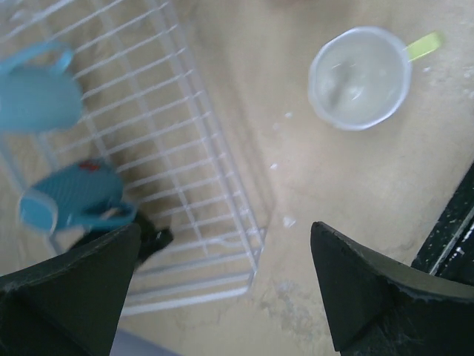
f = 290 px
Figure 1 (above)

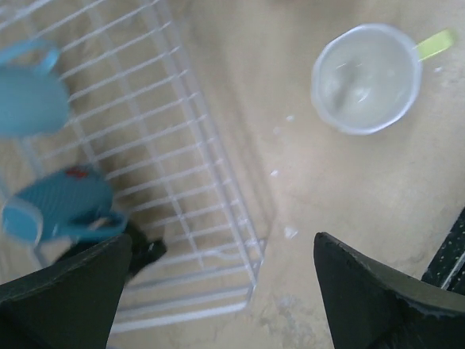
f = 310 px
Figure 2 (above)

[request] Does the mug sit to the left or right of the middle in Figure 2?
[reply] left
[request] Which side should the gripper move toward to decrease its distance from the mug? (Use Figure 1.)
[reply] left
